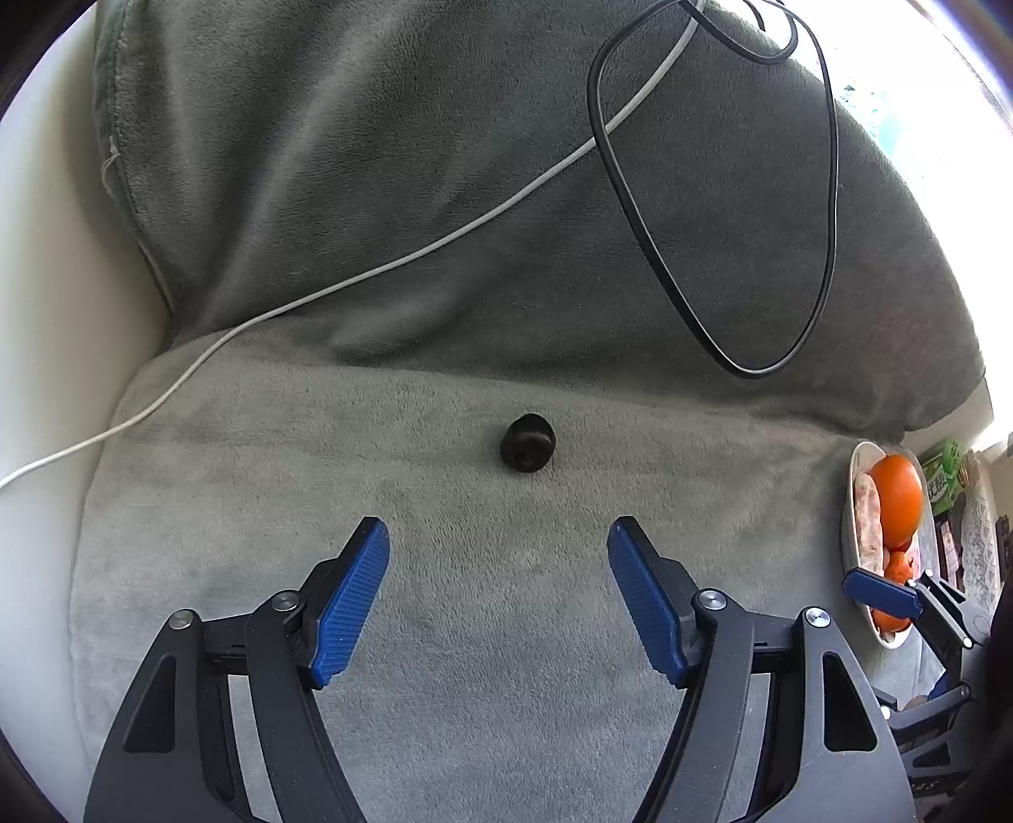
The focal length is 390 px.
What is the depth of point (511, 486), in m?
0.165
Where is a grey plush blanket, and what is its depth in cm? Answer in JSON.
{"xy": [290, 147], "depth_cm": 10.4}
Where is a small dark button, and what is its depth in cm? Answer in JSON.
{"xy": [525, 447], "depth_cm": 15.8}
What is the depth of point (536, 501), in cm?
16.4
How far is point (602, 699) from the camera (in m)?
0.129
